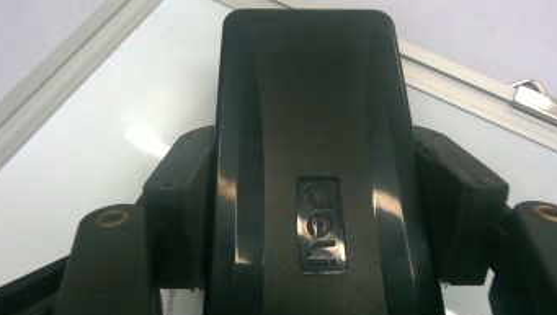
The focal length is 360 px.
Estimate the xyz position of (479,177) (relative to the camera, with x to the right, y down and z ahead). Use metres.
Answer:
(0.040, 0.004, 0.070)

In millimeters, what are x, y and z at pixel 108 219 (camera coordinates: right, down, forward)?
(-32, 12, 68)

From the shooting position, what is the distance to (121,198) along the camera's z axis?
11.3cm

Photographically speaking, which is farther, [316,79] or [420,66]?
[420,66]

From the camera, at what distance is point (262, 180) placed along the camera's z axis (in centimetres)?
7.8

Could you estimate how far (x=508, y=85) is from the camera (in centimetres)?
14.0

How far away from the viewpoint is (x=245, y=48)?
0.092 m

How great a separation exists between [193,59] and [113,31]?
3.3cm

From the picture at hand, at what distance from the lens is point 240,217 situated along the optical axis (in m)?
0.075

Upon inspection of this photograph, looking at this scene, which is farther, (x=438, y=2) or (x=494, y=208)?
(x=438, y=2)

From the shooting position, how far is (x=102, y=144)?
120mm

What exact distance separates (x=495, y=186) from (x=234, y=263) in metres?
0.053

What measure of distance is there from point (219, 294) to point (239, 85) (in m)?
0.048

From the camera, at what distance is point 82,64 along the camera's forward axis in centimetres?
13.0

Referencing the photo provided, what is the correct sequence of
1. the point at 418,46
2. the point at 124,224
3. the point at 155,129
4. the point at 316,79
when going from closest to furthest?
the point at 124,224
the point at 316,79
the point at 155,129
the point at 418,46

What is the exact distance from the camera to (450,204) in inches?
2.84

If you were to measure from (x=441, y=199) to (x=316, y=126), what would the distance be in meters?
0.032

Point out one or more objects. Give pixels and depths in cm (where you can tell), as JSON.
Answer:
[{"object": "black eraser", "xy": [309, 164], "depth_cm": 8.0}, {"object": "whiteboard", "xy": [92, 157], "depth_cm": 11.8}, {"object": "metal hanger clip", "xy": [539, 100]}]
